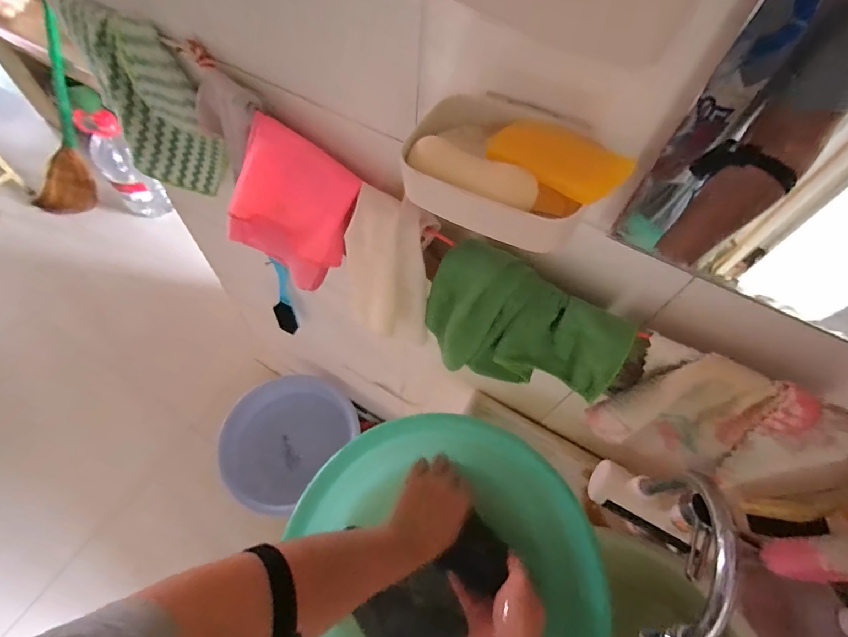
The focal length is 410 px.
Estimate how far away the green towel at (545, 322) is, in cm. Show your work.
Edge pixels: (428, 297), (648, 347)
Physical size ≈ 20.9 cm
Size in pixels = √((648 − 428)² + (347 − 297)²) = 226 px
Distance = focal length × physical size / size in pixels = 410 × 20.9 / 226 = 37.9 cm
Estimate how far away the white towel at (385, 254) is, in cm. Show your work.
Edge pixels: (392, 196), (380, 336)
Physical size ≈ 14.1 cm
Size in pixels = √((392 − 380)² + (336 − 196)²) = 141 px
Distance = focal length × physical size / size in pixels = 410 × 14.1 / 141 = 41.0 cm
